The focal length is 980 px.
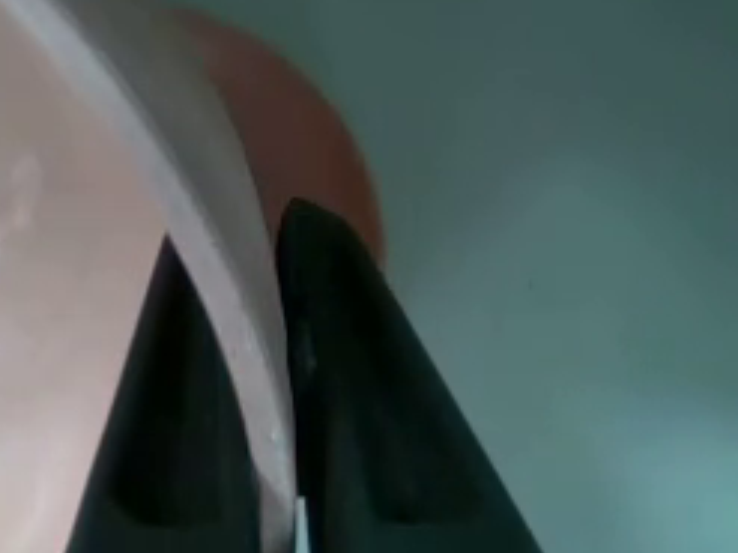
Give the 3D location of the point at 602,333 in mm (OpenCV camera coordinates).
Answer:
(44, 11, 203)

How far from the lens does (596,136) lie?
225mm

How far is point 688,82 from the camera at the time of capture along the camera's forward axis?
0.232 meters

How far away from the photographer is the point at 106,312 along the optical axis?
0.448 ft

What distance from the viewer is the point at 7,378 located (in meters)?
0.147

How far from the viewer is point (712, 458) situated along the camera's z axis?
0.194 m

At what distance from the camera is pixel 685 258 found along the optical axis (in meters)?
0.211

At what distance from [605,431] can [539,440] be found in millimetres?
12

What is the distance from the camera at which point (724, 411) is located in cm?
19.8

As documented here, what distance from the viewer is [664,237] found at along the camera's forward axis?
21.3 centimetres

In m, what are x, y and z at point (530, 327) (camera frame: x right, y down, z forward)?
(0.031, 0.010, 0.204)

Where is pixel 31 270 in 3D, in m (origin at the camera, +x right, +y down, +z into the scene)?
(-0.051, -0.001, 0.140)

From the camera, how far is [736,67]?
0.768 ft
